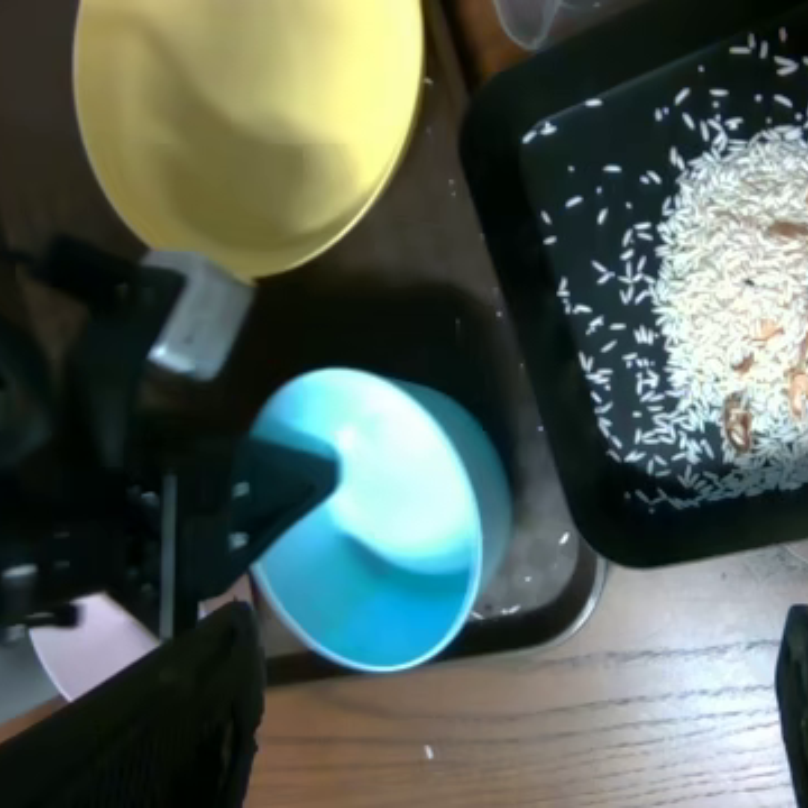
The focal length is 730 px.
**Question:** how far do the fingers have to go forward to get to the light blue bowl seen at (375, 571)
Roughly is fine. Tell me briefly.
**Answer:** Around 20 cm forward.

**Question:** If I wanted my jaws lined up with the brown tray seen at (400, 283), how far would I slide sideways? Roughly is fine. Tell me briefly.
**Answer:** From here, 5 cm left.

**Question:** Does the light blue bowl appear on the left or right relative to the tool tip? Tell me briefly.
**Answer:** I'd say left.

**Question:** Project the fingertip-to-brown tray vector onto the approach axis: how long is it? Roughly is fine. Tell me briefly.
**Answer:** 24 cm along the approach axis.

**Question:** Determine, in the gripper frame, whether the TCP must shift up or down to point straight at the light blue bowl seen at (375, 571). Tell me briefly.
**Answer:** The gripper should go down.

